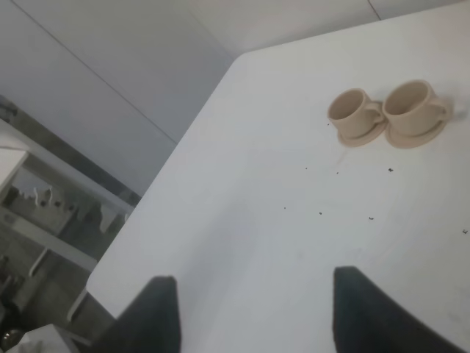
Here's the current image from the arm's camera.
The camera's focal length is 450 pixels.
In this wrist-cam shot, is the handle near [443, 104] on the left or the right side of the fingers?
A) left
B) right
B
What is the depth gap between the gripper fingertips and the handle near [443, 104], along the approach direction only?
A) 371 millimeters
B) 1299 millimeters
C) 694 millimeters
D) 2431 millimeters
A
